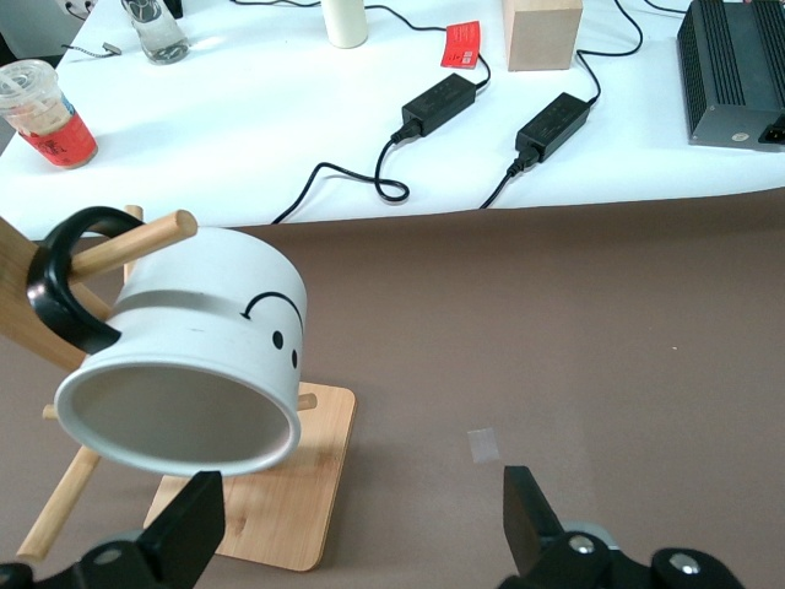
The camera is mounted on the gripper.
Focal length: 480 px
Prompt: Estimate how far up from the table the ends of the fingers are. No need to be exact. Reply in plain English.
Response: The tips are 28 centimeters up.

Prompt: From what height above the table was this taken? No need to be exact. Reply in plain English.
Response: The camera is at 45 centimeters.

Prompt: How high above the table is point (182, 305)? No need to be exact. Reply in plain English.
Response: Its height is 29 centimeters.

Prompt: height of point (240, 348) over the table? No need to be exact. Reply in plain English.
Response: It's 28 centimeters up.

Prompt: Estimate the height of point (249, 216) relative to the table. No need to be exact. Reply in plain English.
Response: Its height is 0 centimeters.

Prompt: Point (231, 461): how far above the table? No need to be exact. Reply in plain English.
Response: It's 21 centimeters up.

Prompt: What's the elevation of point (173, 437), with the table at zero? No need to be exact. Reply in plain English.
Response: Its height is 23 centimeters.

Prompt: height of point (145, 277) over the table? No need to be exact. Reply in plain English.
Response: Its height is 29 centimeters.

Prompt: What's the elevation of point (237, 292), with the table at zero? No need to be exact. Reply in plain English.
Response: Its height is 28 centimeters.

